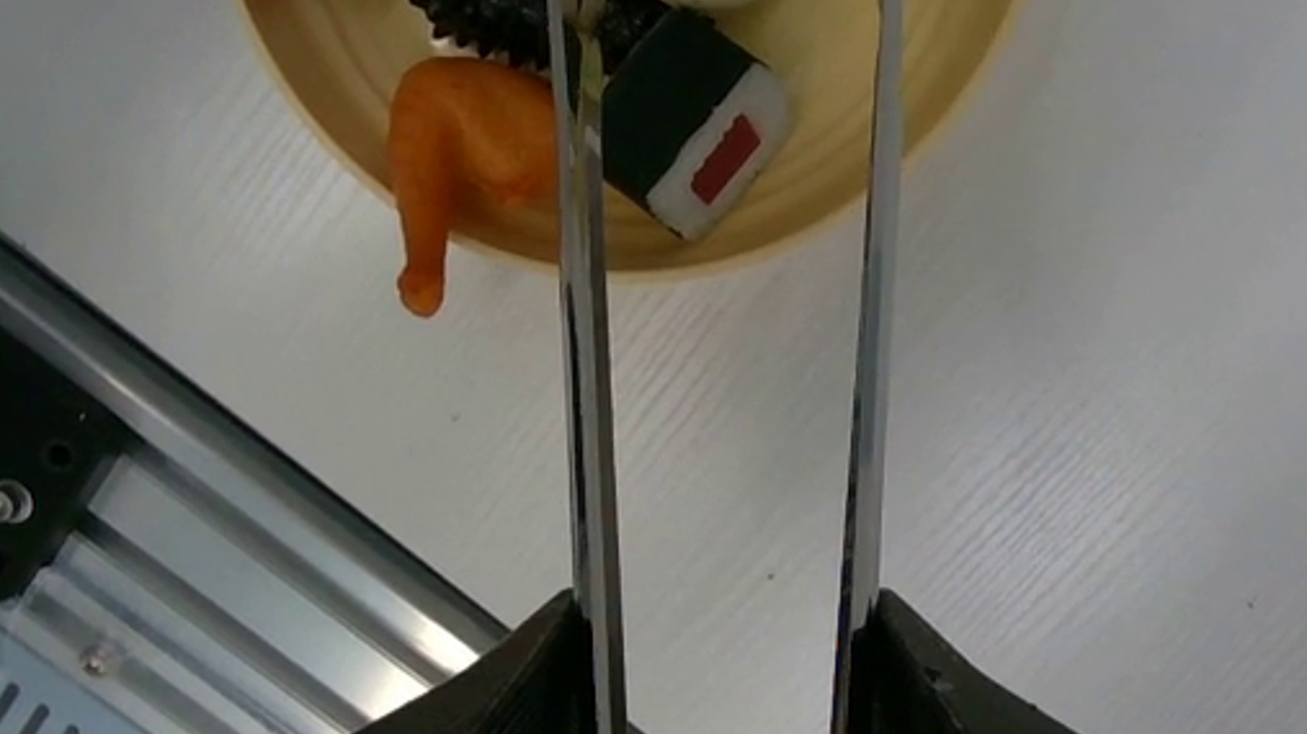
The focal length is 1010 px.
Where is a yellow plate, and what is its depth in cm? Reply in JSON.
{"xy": [338, 42], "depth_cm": 25.6}
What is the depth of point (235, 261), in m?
0.280
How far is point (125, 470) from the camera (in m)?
0.294
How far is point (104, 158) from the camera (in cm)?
27.6
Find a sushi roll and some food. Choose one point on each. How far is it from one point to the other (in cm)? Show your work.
Sushi roll: pixel (699, 114), depth ~ 22.0 cm
Food: pixel (470, 135), depth ~ 23.9 cm
Difference across the image ~ 5.5 cm
Depth difference = 23.9 - 22.0 = 1.9 cm
Distance = sqrt(difference across the image**2 + depth difference**2) = sqrt(5.5**2 + 1.9**2) = 5.8 cm
